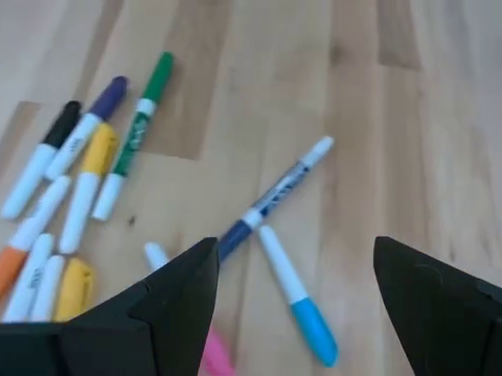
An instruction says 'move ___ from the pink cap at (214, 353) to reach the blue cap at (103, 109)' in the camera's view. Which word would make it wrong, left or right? right
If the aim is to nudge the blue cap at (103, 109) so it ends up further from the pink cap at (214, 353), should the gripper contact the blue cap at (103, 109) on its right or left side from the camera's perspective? right
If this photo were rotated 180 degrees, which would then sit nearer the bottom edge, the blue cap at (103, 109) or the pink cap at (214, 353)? the blue cap
